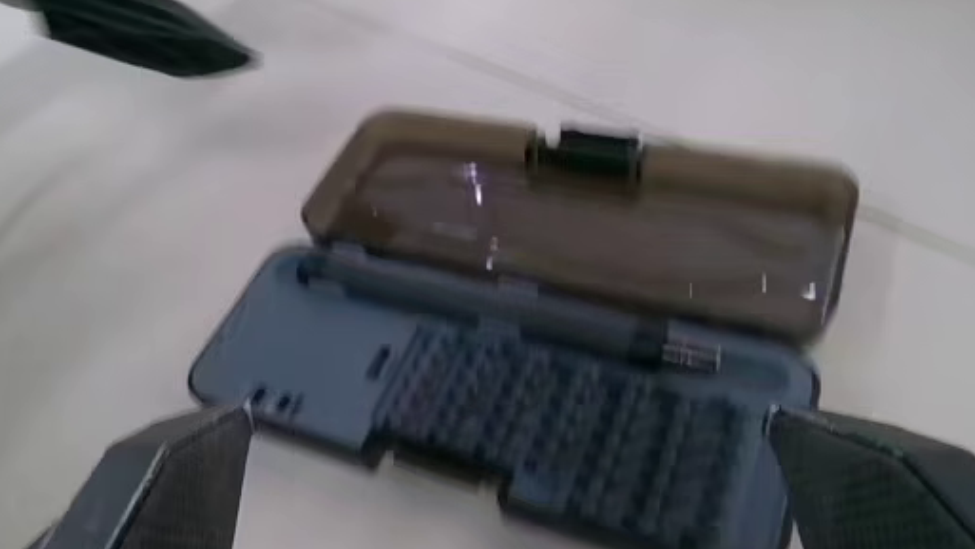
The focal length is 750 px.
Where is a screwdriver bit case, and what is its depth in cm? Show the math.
Position in the image: (571, 321)
Edge pixels: (262, 268), (815, 380)
Size in pixels = √((815 − 262)² + (380 − 268)²) = 564 px
True size ≈ 20.4 cm
Depth = focal length × true size ÷ size in pixels = 750 × 20.4 ÷ 564 = 27.1 cm
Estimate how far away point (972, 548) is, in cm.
6.4
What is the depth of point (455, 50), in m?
0.393
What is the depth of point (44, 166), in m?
0.402
